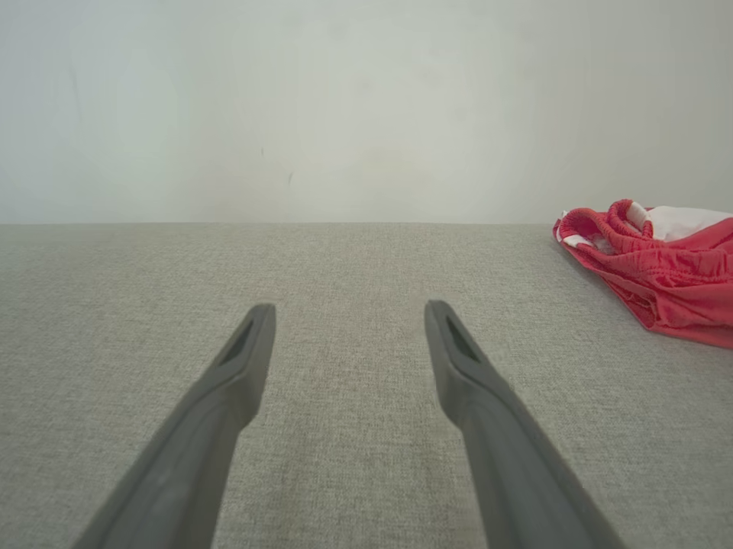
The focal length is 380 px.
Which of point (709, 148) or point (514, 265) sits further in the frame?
point (709, 148)

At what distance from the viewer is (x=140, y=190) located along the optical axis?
1.775 ft

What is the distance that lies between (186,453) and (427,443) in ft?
0.371

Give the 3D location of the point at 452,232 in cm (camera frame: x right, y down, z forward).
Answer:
(7.9, -3.8, 34.5)

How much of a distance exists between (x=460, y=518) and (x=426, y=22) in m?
0.482

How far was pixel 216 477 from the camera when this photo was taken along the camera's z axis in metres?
0.066

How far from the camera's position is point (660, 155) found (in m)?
0.477

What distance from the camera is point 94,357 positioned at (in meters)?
0.191

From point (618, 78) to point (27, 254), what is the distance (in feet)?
2.056

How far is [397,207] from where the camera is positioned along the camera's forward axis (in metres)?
0.532

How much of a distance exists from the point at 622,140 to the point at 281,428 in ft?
1.748

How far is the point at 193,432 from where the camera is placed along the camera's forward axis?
6.6 cm

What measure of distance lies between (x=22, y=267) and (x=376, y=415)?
0.299 metres

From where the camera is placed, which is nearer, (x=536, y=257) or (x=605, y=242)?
(x=605, y=242)

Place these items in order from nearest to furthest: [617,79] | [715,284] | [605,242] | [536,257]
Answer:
[715,284], [605,242], [536,257], [617,79]

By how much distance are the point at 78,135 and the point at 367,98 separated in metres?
0.400

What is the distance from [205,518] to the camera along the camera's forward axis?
0.060m

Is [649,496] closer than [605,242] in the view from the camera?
Yes

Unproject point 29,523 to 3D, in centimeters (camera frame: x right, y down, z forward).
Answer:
(-12.3, 9.0, 12.1)

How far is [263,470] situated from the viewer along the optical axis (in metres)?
0.140

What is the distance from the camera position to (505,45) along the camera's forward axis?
437 mm

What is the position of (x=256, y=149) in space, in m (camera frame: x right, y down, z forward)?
(-0.147, -0.166, 0.507)

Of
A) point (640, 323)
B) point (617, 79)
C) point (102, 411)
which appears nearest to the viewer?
point (102, 411)
